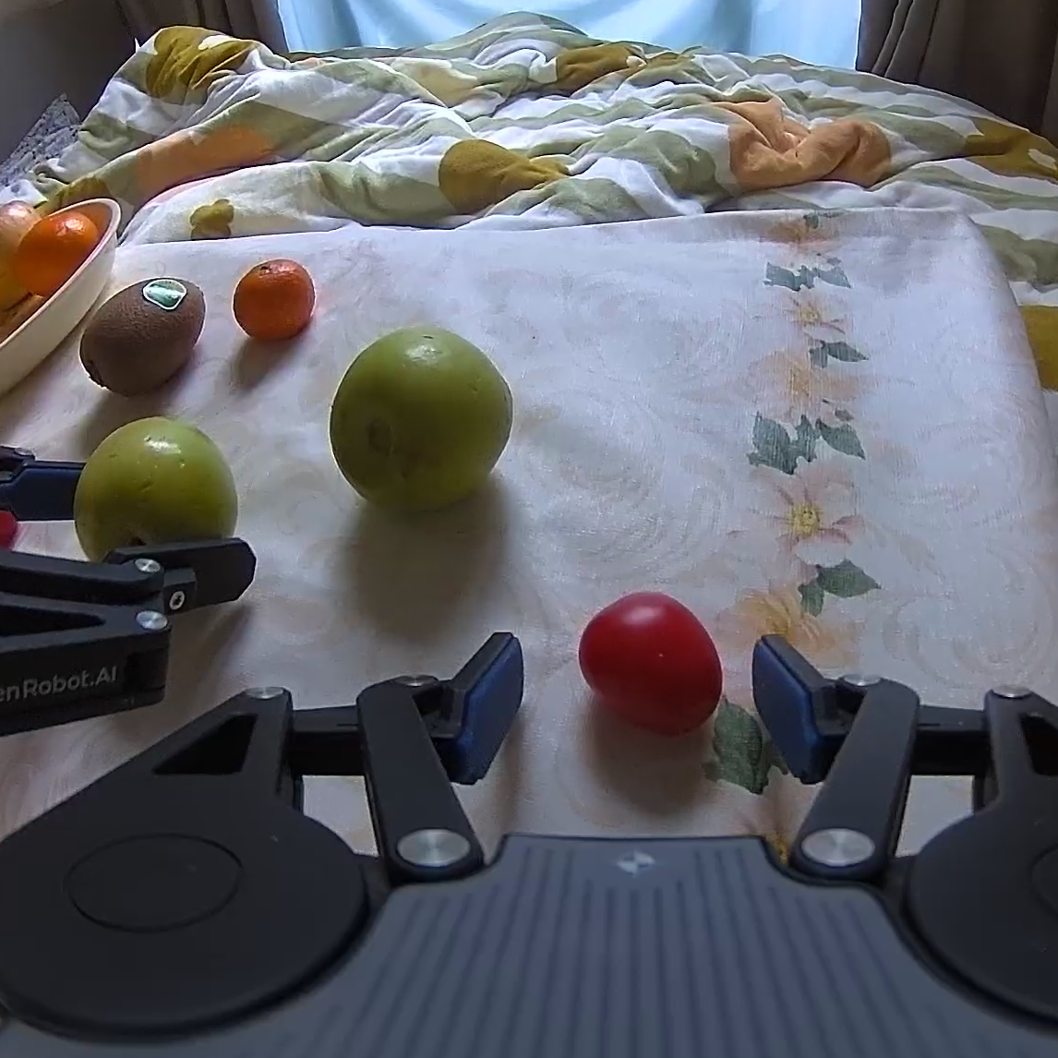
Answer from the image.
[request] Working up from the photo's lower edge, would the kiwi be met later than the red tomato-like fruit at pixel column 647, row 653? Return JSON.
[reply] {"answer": "yes"}
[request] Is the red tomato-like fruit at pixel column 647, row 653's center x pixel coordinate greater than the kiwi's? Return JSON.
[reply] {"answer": "yes"}
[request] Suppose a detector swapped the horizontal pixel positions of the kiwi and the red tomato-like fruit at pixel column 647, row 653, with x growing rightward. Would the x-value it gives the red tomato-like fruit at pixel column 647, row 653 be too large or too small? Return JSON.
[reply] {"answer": "too small"}
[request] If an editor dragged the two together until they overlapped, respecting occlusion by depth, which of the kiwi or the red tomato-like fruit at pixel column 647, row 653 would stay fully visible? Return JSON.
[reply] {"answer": "the red tomato-like fruit"}
